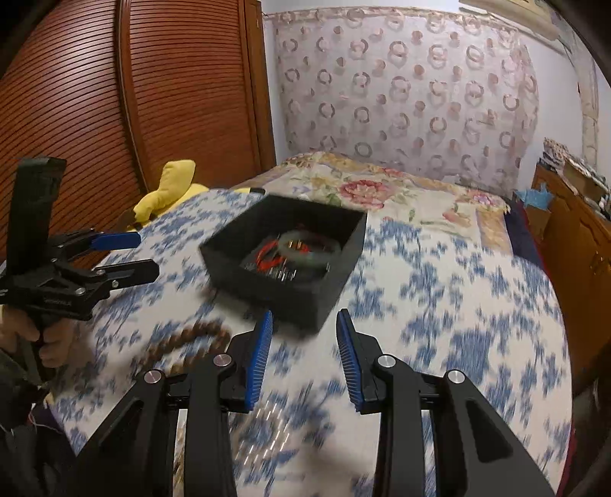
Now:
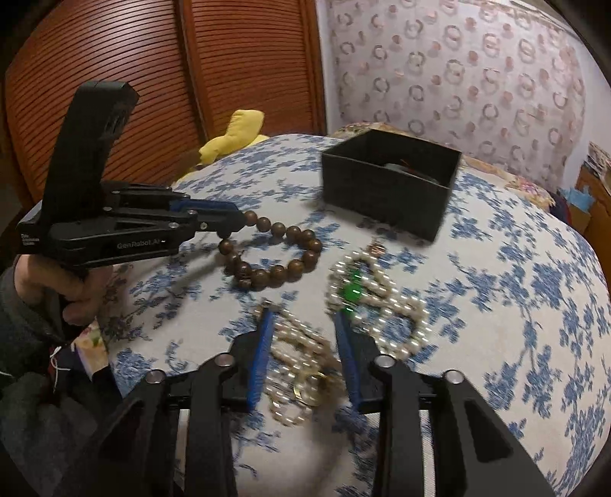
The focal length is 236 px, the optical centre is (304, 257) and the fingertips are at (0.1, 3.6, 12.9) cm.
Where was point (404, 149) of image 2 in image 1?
[304, 214]
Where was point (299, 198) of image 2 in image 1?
[195, 284]
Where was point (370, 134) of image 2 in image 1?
[266, 202]
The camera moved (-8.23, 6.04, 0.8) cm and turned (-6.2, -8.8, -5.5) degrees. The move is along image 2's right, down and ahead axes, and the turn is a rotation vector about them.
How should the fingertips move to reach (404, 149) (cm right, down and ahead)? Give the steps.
Match in image 1: (304, 214)
Lens distortion: too large to triangulate
Depth ~ 26.6 cm
Right of the camera ~ 13.1 cm
Down from the camera ~ -14.2 cm
From the fingertips = (right, down, depth) - fingertips = (13.1, -14.2, 26.6) - (0.1, 3.6, 12.9) = (13.0, -17.8, 13.7) cm
Would the fingertips close on that exact spot? no
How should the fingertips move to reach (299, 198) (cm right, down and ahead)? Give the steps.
Match in image 1: (195, 284)
Lens distortion: too large to triangulate
Depth ~ 26.7 cm
Right of the camera ~ -0.6 cm
Down from the camera ~ -6.9 cm
From the fingertips = (right, down, depth) - fingertips = (-0.6, -6.9, 26.7) - (0.1, 3.6, 12.9) = (-0.7, -10.5, 13.8) cm
Would the fingertips close on that exact spot? no
